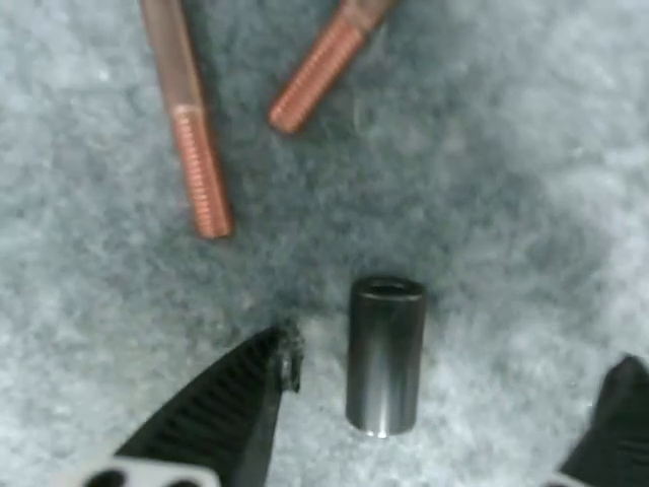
Can u tell how long the sleeve is
1. 6.8 centimetres 2. 1.3 centimetres 3. 4.0 centimetres 4. 2.3 centimetres
=> 3
I want to know how far the sleeve is from the camera.
1. 4.9 centimetres 2. 23.4 centimetres 3. 10.7 centimetres
=> 3
Estimate the sleeve's real width, not how big it looks in the image.
1. 9.4 centimetres 2. 1.8 centimetres 3. 3.1 centimetres 4. 5.4 centimetres
=> 2
